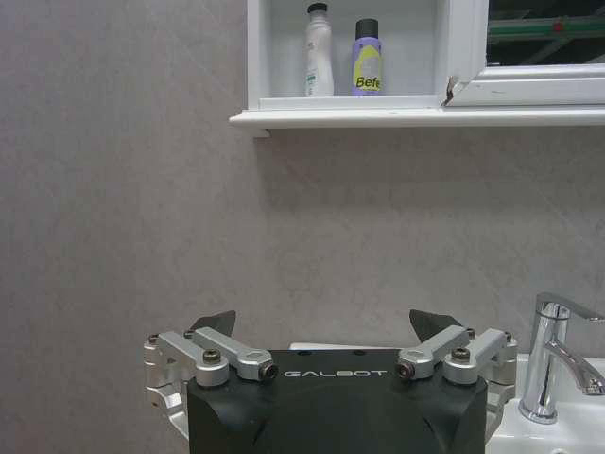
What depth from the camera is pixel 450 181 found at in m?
0.613

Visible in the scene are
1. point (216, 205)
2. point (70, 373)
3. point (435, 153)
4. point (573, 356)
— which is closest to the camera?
point (573, 356)

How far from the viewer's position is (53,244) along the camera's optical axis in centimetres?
72.2

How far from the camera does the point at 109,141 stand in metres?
0.685

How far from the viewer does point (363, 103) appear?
519mm

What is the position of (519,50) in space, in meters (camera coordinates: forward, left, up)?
(0.528, -0.310, 0.260)

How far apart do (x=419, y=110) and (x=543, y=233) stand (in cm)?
30.7

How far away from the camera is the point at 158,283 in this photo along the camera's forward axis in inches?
27.77

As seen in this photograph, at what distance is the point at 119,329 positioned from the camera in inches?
28.63

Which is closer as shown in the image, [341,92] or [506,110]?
[506,110]

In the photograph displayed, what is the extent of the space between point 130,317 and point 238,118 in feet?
1.490

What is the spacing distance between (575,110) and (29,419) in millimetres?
1125

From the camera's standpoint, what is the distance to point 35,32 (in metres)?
0.676

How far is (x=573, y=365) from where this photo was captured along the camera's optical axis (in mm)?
471

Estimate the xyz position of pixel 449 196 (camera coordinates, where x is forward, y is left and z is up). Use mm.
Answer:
(616, -242, 59)

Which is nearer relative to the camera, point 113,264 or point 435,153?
point 435,153

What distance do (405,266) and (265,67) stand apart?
39.6 cm

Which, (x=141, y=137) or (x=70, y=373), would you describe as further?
(x=70, y=373)

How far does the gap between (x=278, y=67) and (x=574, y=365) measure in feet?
2.021

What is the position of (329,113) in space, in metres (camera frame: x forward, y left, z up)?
(0.512, -0.036, 0.163)

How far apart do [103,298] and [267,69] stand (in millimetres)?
531

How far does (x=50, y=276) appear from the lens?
2.397ft

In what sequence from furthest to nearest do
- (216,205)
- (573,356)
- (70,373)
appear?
(70,373) > (216,205) > (573,356)
